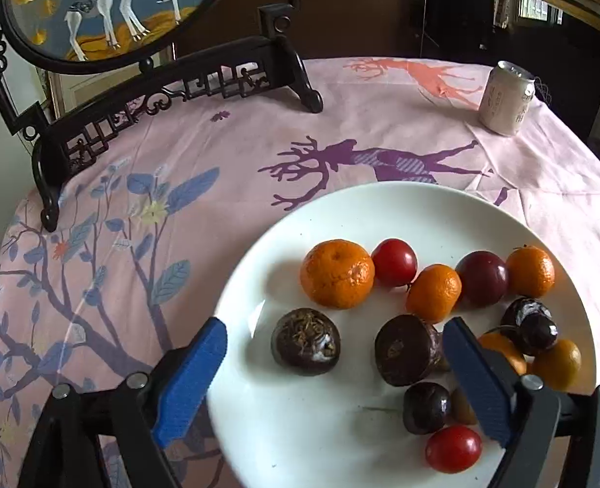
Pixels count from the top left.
> From this vantage point, how far off is the white plate at column 333, row 216? A rough figure will do.
216 mm
> How far off is the plum at column 481, row 278 from whoever took this picture? A rough figure will do.
164 mm
> How far apart, point to point, are the white plate at column 333, row 216 and the plum at column 481, row 278? A rough figure will do.
112 mm
> How far is the beige drink can at column 507, row 99 from where the picture was taken? A rough figure will do.
271 mm
> the camera and the spot at column 333, row 298 more than 80 mm apart? Write 1 for yes and 0 for no.
1
> Please identify which of the spot at column 200, row 5 and the spot at column 320, row 239 is nearest the camera.
the spot at column 320, row 239
> What's the z-distance of the spot at column 477, row 136 from the camera? A rough figure will do.
305 mm
> camera to the spot at column 267, row 340 distance pls
A rough figure will do.
181 mm
